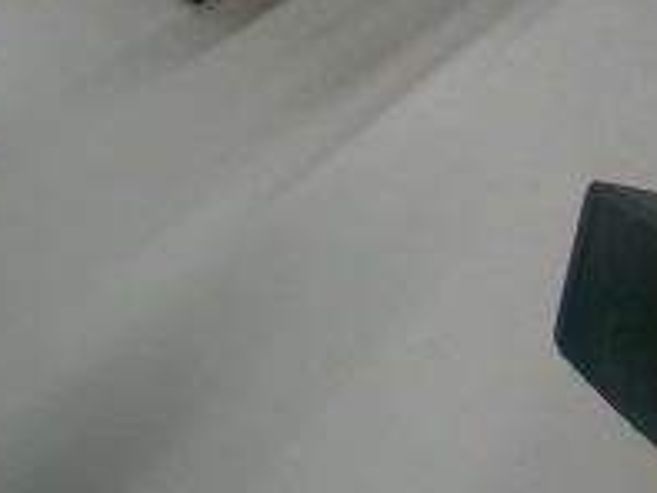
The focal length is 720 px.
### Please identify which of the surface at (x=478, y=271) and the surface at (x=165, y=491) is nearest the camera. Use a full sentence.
Of the surface at (x=478, y=271) and the surface at (x=165, y=491), nearest the camera position is the surface at (x=165, y=491).

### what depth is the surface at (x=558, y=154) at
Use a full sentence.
From the viewpoint of this photo, the surface at (x=558, y=154) is 22.9 centimeters away.

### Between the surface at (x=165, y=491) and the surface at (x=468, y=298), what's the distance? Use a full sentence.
In the real scene, the surface at (x=165, y=491) and the surface at (x=468, y=298) are separated by 9.3 centimeters, point to point.

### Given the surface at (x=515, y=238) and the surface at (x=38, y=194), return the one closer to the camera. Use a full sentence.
When the surface at (x=515, y=238) and the surface at (x=38, y=194) are compared by distance to the camera, the closer is the surface at (x=38, y=194).

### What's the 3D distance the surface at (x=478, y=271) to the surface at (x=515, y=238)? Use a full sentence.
In the real scene, the surface at (x=478, y=271) and the surface at (x=515, y=238) are separated by 1.7 centimeters, point to point.

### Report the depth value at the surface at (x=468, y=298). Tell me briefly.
The scene depth at the surface at (x=468, y=298) is 20.0 centimeters.

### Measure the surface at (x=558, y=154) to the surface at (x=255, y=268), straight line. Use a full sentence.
The actual distance between the surface at (x=558, y=154) and the surface at (x=255, y=268) is close to 10.3 centimeters.

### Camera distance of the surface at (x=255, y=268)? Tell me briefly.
The surface at (x=255, y=268) is at a depth of 18.0 centimeters.

